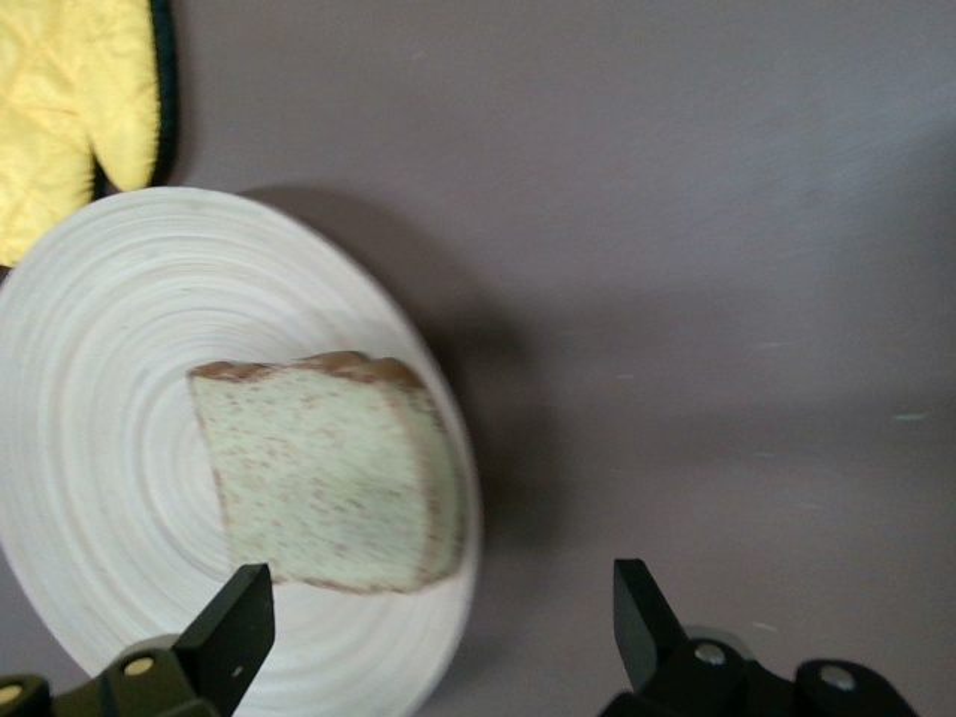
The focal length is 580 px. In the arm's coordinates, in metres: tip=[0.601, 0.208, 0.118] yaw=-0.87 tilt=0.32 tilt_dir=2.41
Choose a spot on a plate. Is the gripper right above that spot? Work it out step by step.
Plate: at (120, 329)
Where the gripper would land: (534, 448)
Offset right in the image ~ -0.222 m
Offset up in the image ~ 0.055 m
Image right, in the arm's axes = (cos(yaw), sin(yaw)) = (cos(-0.87), sin(-0.87)) = (0.645, -0.764)
Image up, in the arm's axes = (-sin(yaw), cos(yaw)) = (0.764, 0.645)
Move = offset right * image right + offset up * image up = -0.222 * (0.645, -0.764) + 0.055 * (0.764, 0.645) = (-0.101, 0.205) m
Goal = tip + move = (0.601, 0.208) + (-0.101, 0.205) = (0.500, 0.413) m
Distance to move = sqrt((-0.101)**2 + 0.205**2) = 0.229 m
Lined up (within 0.02 m)? 0.229 >= 0.02, so no
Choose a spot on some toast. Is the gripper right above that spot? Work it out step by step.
Toast: at (321, 471)
Where the gripper would land: (534, 448)
Offset right in the image ~ -0.091 m
Offset up in the image ~ -0.007 m
Image right, in the arm's axes = (cos(yaw), sin(yaw)) = (cos(-0.87), sin(-0.87)) = (0.645, -0.764)
Image up, in the arm's axes = (-sin(yaw), cos(yaw)) = (0.764, 0.645)
Move = offset right * image right + offset up * image up = -0.091 * (0.645, -0.764) + (-0.007) * (0.764, 0.645) = (-0.064, 0.065) m
Goal = tip + move = (0.601, 0.208) + (-0.064, 0.065) = (0.537, 0.273) m
Distance to move = sqrt((-0.064)**2 + 0.065**2) = 0.091 m
Lined up (within 0.02 m)? 0.091 >= 0.02, so no
